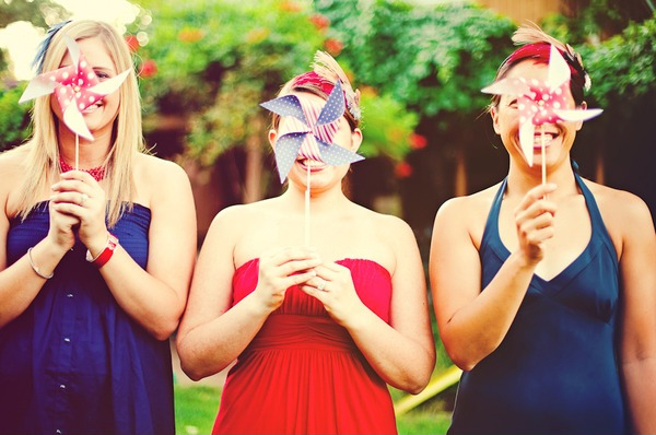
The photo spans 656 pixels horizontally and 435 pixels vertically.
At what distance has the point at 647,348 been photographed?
263 cm

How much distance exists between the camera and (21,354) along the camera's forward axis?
270cm

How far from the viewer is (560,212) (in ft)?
9.06

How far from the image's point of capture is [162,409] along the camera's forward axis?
280cm

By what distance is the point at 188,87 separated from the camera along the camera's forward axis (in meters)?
6.29

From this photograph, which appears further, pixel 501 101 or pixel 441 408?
pixel 441 408

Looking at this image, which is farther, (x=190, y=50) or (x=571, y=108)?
(x=190, y=50)

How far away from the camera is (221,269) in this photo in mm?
2771

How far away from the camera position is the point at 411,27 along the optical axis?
613 centimetres

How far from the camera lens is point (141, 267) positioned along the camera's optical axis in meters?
2.73

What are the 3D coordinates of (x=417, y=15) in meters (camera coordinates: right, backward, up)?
(0.68, -6.13, 1.54)

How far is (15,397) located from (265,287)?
37.3 inches

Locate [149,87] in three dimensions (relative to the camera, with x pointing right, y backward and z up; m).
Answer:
(-1.41, -6.36, 1.02)

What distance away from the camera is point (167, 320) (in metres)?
2.71

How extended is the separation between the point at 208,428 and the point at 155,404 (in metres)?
2.76

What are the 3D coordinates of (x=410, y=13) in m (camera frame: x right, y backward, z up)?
(0.63, -6.14, 1.56)

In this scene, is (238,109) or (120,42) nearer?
(120,42)

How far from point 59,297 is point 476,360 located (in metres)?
1.41

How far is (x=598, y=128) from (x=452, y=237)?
128 inches

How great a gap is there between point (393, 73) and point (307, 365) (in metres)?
3.90

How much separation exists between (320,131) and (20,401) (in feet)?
4.46
